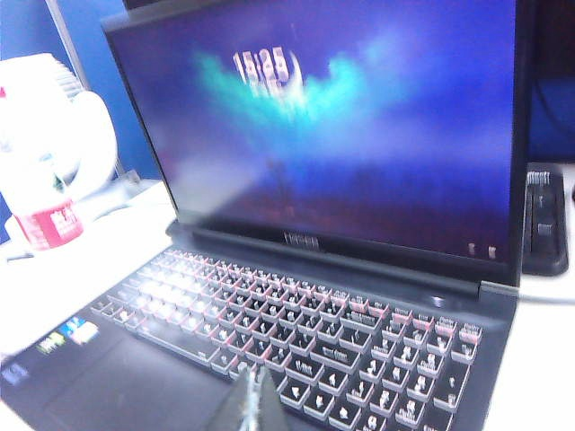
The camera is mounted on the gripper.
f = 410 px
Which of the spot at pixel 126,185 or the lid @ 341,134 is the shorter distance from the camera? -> lid @ 341,134
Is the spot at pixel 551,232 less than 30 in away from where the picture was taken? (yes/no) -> Yes.
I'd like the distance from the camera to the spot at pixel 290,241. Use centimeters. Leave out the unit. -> 38.5
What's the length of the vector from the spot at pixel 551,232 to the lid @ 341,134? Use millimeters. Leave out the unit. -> 206
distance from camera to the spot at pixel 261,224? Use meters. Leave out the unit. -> 0.395
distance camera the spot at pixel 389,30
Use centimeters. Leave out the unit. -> 23.9
